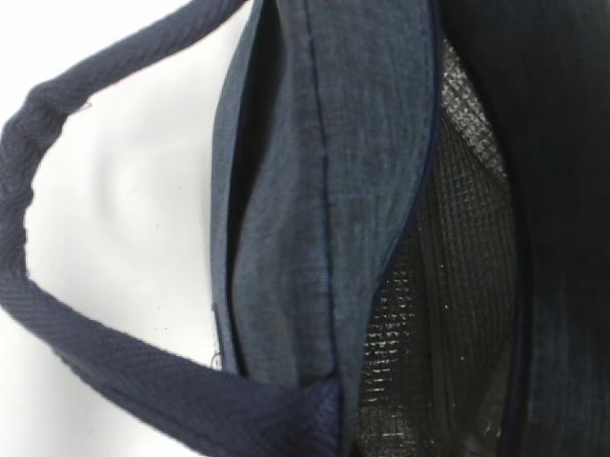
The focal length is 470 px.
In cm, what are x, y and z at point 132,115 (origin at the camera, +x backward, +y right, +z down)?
(-33.9, -12.6, -7.2)

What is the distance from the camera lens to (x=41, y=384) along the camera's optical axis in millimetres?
327

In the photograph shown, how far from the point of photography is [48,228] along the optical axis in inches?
13.20

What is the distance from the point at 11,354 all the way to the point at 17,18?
24.4 centimetres

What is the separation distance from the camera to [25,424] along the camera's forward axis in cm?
32.6

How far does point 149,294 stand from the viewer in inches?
12.96

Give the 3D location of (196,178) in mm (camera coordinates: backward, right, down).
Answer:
(-335, -79, -27)

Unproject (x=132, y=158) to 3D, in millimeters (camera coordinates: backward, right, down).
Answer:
(-337, -125, -41)

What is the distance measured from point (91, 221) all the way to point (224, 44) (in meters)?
0.159

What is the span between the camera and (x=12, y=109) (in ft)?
1.124

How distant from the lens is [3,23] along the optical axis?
1.141ft

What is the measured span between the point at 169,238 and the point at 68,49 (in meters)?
0.157

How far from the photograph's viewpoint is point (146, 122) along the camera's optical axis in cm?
33.9

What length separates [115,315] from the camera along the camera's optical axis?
1.080 feet

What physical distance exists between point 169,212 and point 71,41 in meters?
0.145

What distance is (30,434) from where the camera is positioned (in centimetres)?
32.5

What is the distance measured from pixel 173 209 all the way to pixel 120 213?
1.50 inches

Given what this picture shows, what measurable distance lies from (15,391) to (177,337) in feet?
0.390
